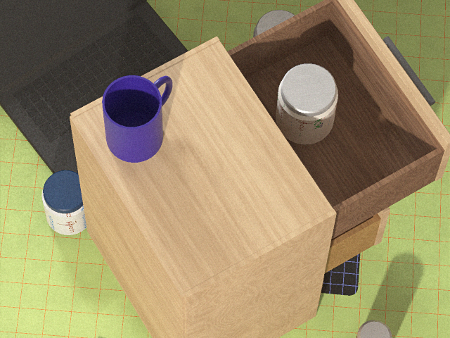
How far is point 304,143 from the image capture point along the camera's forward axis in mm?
2547

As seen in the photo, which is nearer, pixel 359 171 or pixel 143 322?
pixel 359 171

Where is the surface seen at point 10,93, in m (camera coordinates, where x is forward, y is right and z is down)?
(2.904, -0.364, -0.129)

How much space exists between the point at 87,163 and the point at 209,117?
19.6 cm

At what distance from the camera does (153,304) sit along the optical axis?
2564 mm

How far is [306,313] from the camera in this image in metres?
2.716

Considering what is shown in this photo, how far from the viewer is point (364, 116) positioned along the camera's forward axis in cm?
257.8

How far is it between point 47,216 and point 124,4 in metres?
0.420

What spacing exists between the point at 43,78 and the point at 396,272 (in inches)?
26.90

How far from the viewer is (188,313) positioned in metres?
2.372

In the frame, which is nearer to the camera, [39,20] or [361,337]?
[361,337]

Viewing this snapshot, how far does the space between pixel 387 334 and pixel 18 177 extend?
0.683 meters

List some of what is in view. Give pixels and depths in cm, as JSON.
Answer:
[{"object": "mug", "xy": [135, 110], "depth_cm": 241.2}, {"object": "laptop", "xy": [72, 63], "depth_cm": 292.7}]

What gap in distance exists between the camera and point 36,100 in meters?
2.898

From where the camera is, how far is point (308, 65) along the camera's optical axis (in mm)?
2489

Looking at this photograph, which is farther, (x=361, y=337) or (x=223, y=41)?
(x=223, y=41)

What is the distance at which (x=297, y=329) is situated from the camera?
2757mm

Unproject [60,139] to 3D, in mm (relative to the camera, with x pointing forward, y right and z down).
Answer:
(2871, -276, -50)
